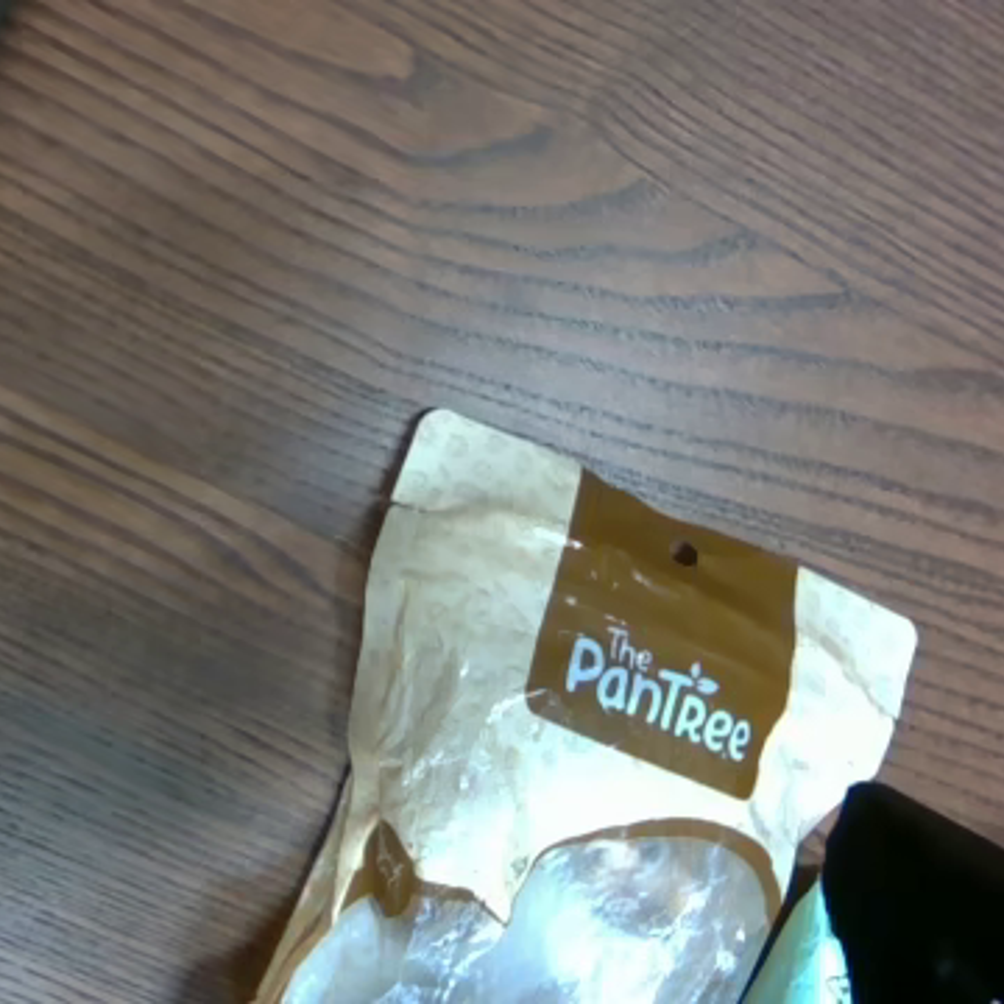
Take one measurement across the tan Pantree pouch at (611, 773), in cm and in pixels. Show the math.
Actual span ≈ 12.3 cm
Opposite edges: (354, 706), (809, 826)
Span in the image = √((809 - 354)² + (826 - 706)²) = 471 px
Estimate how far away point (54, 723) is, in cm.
23.4
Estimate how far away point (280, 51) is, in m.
0.225
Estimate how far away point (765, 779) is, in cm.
22.5
